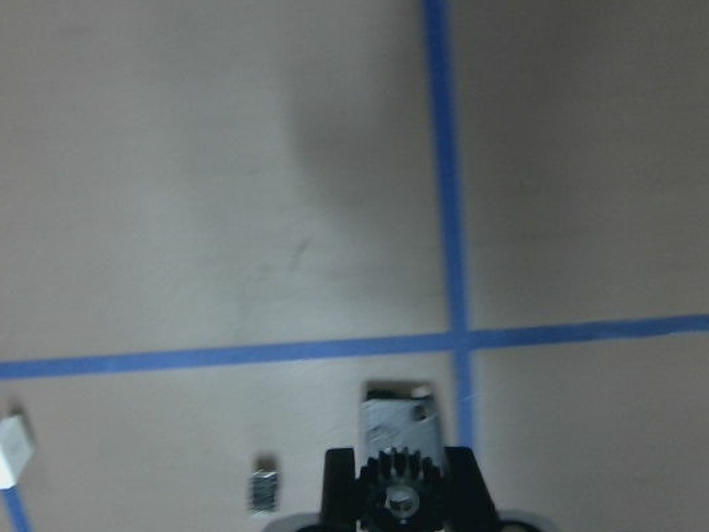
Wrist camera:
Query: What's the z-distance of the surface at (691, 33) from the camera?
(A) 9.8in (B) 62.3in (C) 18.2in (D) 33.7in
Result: (A) 9.8in
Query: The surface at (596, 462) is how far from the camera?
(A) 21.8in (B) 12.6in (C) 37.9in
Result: (B) 12.6in
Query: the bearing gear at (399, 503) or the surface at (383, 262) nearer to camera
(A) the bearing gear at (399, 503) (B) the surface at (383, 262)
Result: (A) the bearing gear at (399, 503)
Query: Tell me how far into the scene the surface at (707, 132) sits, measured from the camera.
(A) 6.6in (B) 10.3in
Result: (B) 10.3in
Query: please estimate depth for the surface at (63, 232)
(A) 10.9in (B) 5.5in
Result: (A) 10.9in
